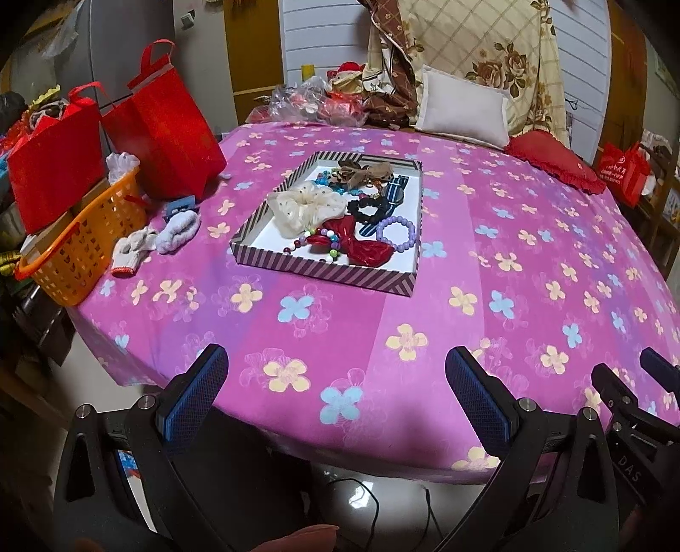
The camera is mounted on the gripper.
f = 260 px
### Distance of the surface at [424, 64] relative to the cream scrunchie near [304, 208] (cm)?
Roughly 109.3 centimetres

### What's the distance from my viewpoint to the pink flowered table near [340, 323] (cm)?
Roughly 26.5 centimetres

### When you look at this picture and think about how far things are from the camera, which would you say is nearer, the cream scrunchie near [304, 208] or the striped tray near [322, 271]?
The striped tray

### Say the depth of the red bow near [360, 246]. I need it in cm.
Roughly 32.0 centimetres

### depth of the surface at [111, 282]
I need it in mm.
Roughly 314 millimetres

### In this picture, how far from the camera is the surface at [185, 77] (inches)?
Roughly 43.4 inches

